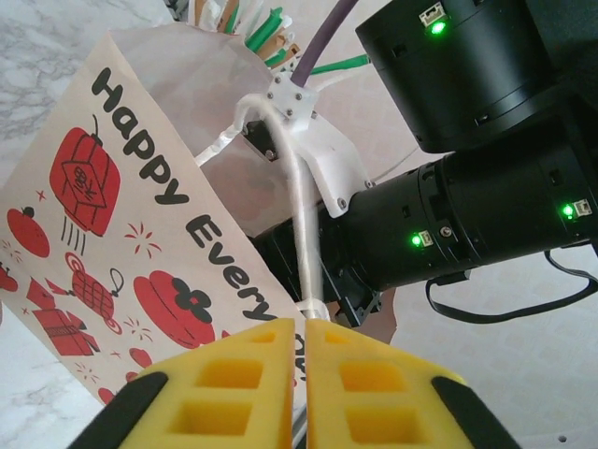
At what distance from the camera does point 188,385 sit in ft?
0.198

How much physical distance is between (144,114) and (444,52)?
123 mm

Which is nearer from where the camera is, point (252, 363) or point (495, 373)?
point (252, 363)

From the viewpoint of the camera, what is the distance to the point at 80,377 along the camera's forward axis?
0.299 meters

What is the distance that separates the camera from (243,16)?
0.409m

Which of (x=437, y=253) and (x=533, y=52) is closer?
(x=533, y=52)

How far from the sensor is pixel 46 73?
417 mm

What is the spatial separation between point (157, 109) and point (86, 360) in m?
0.223

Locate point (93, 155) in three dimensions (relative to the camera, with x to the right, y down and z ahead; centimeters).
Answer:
(-10.2, -3.4, 18.2)

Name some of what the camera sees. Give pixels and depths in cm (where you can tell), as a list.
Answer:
- bag [121,216]: 19.1 cm
- white cord handle [300,224]

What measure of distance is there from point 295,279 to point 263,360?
11.1 cm

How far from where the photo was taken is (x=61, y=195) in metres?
0.206

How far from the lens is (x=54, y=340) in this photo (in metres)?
0.289

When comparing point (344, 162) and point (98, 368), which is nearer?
point (344, 162)

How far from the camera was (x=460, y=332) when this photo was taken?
61.3 cm

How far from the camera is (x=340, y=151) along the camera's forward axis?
0.209 meters

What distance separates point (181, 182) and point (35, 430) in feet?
0.867

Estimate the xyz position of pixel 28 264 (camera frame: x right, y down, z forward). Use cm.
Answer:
(-18.9, 2.9, 25.4)
